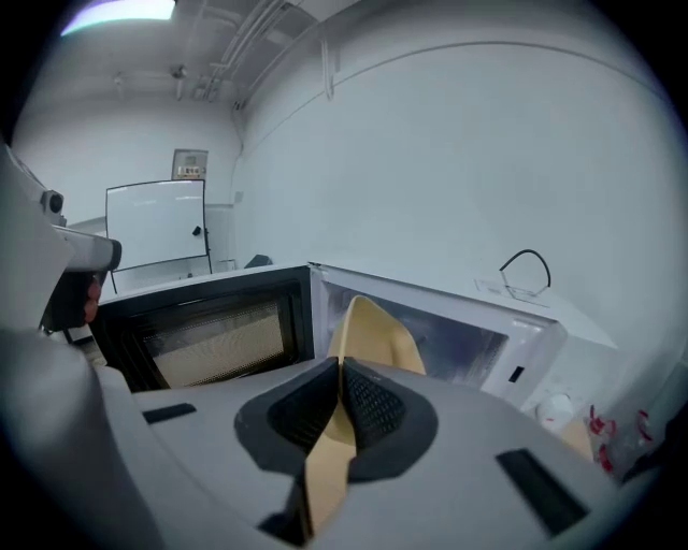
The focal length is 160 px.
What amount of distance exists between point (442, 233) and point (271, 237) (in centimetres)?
128.2

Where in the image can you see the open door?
(204, 334)

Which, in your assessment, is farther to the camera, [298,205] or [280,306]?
[298,205]

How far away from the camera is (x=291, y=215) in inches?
43.65

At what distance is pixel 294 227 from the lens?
111.3 centimetres

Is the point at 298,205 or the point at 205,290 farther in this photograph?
the point at 298,205

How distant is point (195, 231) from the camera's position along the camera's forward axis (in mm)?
1324

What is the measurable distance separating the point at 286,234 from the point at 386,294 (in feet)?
3.78

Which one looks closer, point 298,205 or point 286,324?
point 286,324

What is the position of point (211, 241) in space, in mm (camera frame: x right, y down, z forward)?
(-1670, -443, 1689)

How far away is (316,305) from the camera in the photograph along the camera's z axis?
11.42 inches

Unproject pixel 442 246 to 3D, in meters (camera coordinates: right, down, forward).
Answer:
(0.389, -0.118, 0.580)

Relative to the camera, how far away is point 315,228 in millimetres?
988

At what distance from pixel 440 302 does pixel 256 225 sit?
173.2cm

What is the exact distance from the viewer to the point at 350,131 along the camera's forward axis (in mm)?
702

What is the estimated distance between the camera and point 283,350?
11.16 inches

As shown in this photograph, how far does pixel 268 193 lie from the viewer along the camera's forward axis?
4.132 feet

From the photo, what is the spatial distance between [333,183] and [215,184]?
1786mm
